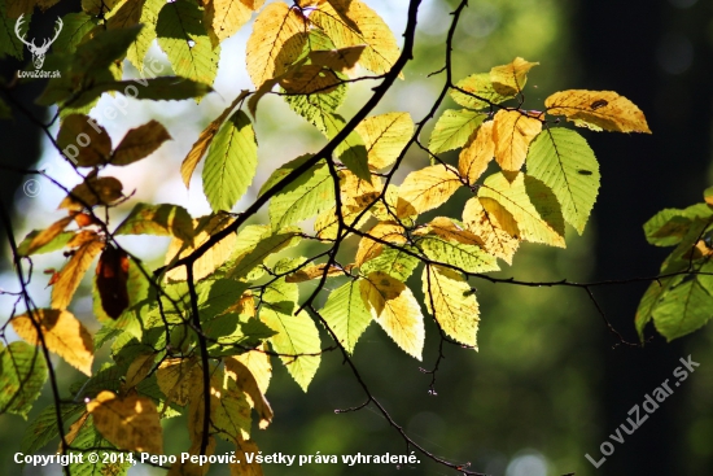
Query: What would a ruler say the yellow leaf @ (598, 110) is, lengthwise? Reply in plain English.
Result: It's about 2.7 inches long.
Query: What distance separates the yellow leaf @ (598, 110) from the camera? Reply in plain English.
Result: 25.0 inches from the camera.
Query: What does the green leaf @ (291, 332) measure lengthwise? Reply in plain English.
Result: Roughly 3.2 inches at its longest.
